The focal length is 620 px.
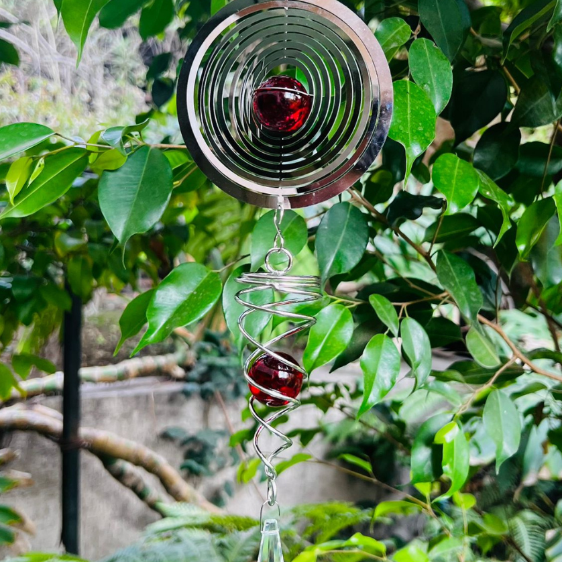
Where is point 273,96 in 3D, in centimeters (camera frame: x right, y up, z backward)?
(-1, 13, -45)

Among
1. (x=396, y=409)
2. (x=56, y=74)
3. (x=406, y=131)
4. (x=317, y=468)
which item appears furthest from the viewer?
(x=317, y=468)

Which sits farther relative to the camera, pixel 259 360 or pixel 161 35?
pixel 161 35

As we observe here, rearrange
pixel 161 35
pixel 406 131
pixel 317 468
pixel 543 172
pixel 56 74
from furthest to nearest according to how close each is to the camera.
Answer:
pixel 317 468
pixel 56 74
pixel 161 35
pixel 543 172
pixel 406 131

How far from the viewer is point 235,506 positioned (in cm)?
205

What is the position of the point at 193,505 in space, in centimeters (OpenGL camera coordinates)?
(-23, -58, -164)

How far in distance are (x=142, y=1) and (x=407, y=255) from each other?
608mm

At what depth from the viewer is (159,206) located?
1.64 ft

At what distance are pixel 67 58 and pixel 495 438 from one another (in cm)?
165

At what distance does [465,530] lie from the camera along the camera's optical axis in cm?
101

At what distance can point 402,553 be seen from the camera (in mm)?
817

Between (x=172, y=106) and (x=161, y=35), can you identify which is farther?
(x=172, y=106)

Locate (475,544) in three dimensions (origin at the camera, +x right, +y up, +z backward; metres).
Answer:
(0.52, -0.71, -1.72)

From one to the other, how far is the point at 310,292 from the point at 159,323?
125 mm

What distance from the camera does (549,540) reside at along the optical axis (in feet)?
5.39

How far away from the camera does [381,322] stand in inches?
26.5

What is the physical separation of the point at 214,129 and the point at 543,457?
1.45 metres

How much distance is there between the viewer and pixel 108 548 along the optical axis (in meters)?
1.75

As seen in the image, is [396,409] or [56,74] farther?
[56,74]

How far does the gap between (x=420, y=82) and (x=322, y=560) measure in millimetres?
1089

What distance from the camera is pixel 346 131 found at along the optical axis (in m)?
0.50

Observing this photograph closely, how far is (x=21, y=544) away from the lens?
1523 millimetres

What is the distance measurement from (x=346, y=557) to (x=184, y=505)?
0.50 meters
